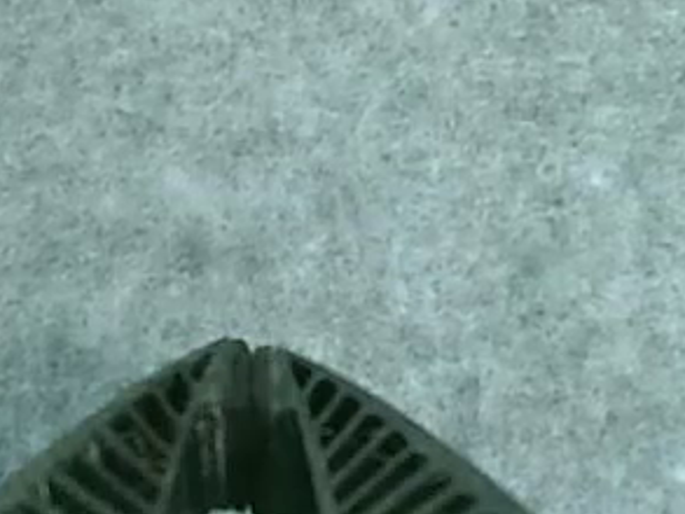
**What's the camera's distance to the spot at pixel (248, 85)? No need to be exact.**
7 inches

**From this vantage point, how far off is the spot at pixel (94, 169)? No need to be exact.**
7 inches

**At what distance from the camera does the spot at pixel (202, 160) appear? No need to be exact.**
7 inches

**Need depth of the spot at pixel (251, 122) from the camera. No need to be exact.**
7 inches

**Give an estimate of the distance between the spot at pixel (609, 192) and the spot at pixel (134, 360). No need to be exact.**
3 inches

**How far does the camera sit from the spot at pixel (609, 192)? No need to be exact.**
7 inches

